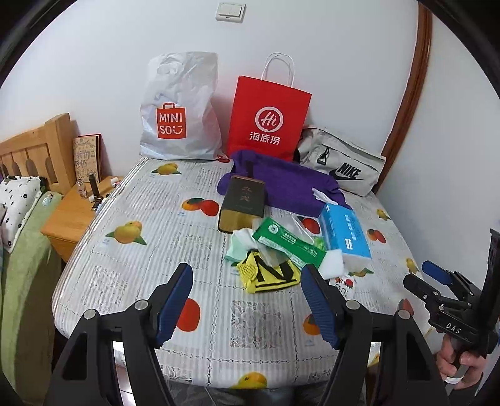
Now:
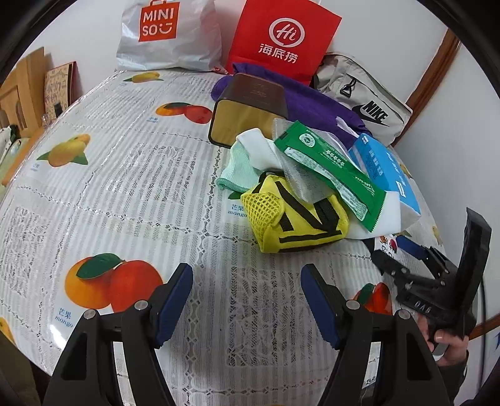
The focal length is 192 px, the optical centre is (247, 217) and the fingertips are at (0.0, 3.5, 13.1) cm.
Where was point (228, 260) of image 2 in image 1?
[231, 297]
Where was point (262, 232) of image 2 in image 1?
[246, 283]
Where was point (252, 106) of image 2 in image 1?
[240, 211]
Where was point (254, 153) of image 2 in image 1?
[243, 242]
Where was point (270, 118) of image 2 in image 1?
[252, 217]
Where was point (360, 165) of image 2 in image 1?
[324, 228]
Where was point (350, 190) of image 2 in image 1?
[298, 256]
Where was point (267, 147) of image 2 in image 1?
[249, 238]
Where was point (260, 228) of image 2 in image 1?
[245, 281]
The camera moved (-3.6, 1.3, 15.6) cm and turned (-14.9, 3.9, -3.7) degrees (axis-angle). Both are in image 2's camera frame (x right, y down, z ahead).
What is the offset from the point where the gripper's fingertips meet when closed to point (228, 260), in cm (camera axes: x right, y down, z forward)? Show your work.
In image 1: (231, 297)
Lens distortion: too large to triangulate
Depth ~ 14.4 cm
Right of the camera = (x - centre x) * depth / focal length = (228 - 247) * 14.4 / 192 = -1.4 cm
Down from the camera = (y - centre y) * depth / focal length = (260 - 217) * 14.4 / 192 = 3.2 cm
From the fingertips = (right, down, depth) - fingertips = (-1.4, 3.2, 14.4) - (0.0, 3.5, 13.1) = (-1.4, -0.3, 1.3) cm
Is that point where the fingertips would close? maybe
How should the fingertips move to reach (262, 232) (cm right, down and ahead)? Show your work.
In image 1: (246, 283)
Lens distortion: small
With the camera's turn undone = (246, 283) rotated by (14.9, -3.9, 3.7) degrees = (231, 230)
Shift in x = 231 - 262 = -31 px
Pixels from centre = 231 - 247 = -16 px
Depth = (focal length * move right - pixels from centre * move ahead) / shift = (192 * (-3.6) - (-16) * 15.6) / (-31) = (-691.2 - (-249.6)) / (-31) = -441.6 / (-31) = 14.2 cm
Right of the camera = (x - centre x) * depth / focal length = (262 - 247) * 14.2 / 192 = 1.1 cm
Down from the camera = (y - centre y) * depth / focal length = (232 - 217) * 14.2 / 192 = 1.1 cm
From the fingertips = (right, down, depth) - fingertips = (1.1, 1.1, 14.2) - (0.0, 3.5, 13.1) = (1.1, -2.4, 1.1) cm
Is that point where the fingertips would close? no
